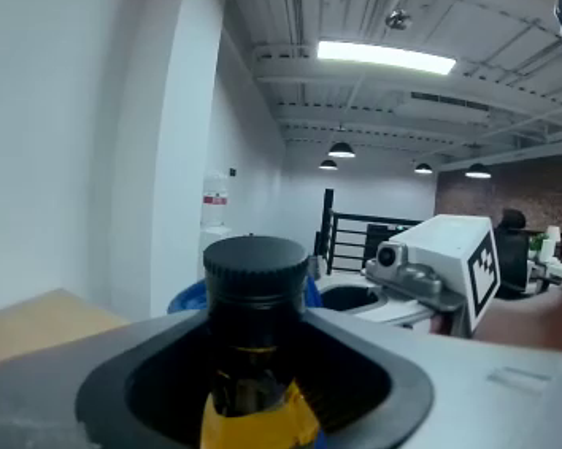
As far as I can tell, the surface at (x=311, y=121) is 4.46 m from the camera.
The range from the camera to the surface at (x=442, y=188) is 5.26 m.
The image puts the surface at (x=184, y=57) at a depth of 0.96 m.
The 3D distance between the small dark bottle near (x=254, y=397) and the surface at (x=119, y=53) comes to 1.31 m.
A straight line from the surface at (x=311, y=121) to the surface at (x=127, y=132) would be 4.13 m long.
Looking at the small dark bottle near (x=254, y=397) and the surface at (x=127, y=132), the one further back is the surface at (x=127, y=132).
